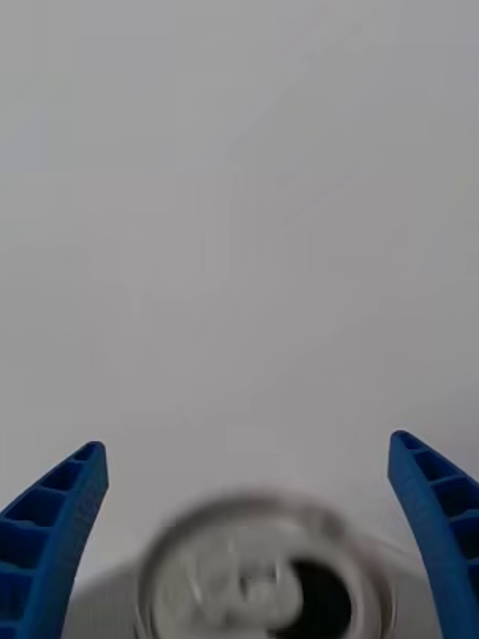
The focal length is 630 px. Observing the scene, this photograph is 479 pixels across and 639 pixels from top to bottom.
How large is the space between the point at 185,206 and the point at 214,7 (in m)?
0.072

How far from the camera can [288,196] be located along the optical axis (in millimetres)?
205

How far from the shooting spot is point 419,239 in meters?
0.184

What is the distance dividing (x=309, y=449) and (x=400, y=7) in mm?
162

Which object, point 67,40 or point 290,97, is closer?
point 290,97

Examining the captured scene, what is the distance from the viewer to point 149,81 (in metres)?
0.220

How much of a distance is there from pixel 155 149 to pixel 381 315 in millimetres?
104

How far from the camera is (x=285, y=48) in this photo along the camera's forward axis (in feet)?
0.603

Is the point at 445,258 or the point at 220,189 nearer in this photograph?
the point at 445,258

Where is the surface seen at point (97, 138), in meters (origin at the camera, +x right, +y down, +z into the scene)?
(-0.058, -0.074, 0.248)

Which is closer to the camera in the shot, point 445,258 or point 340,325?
point 445,258

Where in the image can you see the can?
[264,630]

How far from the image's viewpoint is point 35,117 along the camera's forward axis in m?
0.266

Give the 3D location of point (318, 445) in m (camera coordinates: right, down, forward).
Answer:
(0.031, 0.048, 0.245)

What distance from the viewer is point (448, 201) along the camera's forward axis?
6.83 inches

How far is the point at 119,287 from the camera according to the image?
278 millimetres

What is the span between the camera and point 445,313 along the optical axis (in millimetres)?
189
